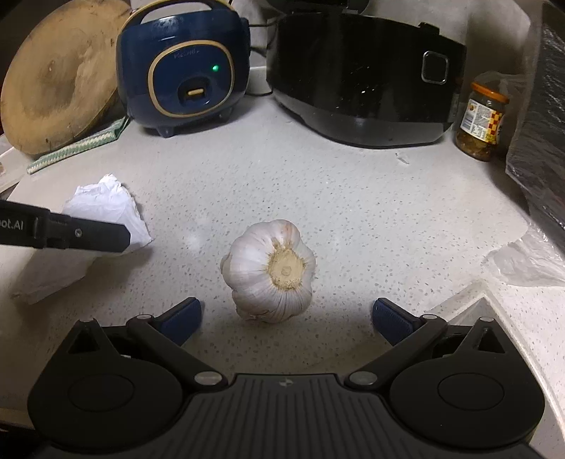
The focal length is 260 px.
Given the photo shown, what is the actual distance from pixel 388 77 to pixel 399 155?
0.347 ft

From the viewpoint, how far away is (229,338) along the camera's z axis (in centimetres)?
14.5

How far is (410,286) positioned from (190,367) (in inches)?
6.22

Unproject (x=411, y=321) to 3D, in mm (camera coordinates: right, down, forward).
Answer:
(50, 32, 91)

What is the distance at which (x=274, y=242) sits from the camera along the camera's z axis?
0.452ft

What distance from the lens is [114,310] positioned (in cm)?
15.4

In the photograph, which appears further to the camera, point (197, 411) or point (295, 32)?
point (295, 32)

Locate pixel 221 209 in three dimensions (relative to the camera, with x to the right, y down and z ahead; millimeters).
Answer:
(-57, -27, 230)

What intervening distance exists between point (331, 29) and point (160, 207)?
0.881ft

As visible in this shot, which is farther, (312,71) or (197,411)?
(312,71)

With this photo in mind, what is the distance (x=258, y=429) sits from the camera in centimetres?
4.1

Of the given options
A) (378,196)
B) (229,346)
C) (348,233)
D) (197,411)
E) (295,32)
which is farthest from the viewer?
(295,32)

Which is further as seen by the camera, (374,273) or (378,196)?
(378,196)

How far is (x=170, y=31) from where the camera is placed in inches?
9.19

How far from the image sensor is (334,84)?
0.871 feet

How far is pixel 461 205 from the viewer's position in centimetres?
23.7

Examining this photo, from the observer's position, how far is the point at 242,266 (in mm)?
131

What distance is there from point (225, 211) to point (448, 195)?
238 millimetres

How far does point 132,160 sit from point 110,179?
0.095 m

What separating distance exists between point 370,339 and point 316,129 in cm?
28.7

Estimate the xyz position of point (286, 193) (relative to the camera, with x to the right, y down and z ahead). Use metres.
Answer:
(0.001, -0.043, 0.246)

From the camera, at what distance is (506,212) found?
232mm

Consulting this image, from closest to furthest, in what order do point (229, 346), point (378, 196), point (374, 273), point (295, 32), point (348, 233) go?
point (229, 346)
point (374, 273)
point (348, 233)
point (378, 196)
point (295, 32)
